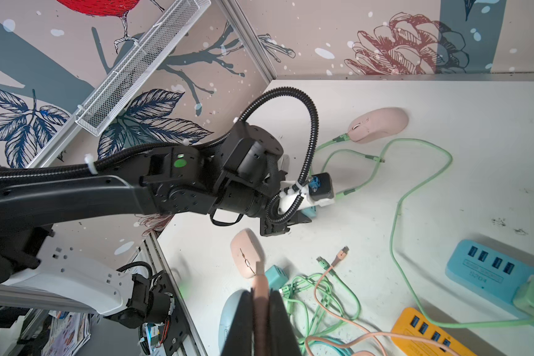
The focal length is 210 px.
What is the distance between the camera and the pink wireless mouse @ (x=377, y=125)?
0.423 meters
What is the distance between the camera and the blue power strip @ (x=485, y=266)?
0.250 meters
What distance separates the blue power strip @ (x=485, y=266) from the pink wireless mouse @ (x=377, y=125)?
0.269 meters
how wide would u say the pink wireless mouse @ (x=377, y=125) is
0.055 meters
